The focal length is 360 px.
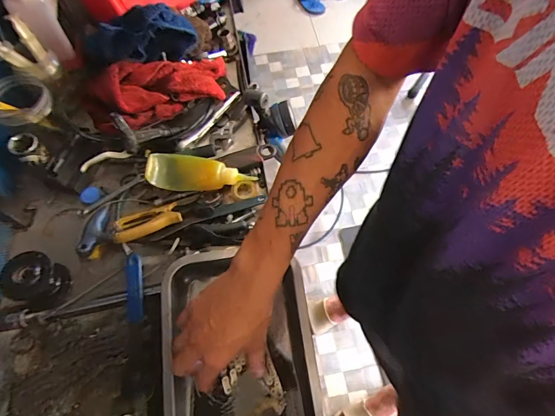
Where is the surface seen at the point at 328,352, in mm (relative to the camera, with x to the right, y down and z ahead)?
(188, 534, 1326)

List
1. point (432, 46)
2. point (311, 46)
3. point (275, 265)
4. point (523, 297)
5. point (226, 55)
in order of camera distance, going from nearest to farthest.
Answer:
point (523, 297)
point (432, 46)
point (275, 265)
point (226, 55)
point (311, 46)

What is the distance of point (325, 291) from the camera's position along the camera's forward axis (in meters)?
1.452

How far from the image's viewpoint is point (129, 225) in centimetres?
56.3

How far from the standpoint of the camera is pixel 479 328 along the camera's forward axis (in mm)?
301

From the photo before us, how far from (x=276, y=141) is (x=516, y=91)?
1.626 ft

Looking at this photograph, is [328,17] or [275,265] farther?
[328,17]

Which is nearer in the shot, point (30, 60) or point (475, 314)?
point (475, 314)

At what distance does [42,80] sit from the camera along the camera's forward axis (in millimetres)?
601

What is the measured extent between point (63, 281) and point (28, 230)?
123 mm

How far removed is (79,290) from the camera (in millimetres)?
527

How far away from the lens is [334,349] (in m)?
1.328

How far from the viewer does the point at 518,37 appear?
8.43 inches

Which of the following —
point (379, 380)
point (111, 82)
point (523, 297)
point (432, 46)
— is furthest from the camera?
point (379, 380)

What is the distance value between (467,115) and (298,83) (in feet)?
5.670

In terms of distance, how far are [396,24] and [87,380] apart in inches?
21.48

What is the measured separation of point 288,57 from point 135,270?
68.89 inches

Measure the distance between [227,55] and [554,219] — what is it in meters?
0.658

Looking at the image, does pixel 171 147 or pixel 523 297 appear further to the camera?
pixel 171 147

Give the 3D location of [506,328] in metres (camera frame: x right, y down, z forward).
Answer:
(0.174, 0.091, 0.272)

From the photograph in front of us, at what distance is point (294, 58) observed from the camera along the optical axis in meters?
1.990

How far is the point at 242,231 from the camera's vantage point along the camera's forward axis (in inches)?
21.99

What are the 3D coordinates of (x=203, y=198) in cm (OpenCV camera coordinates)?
(-12.2, -1.5, 58.9)
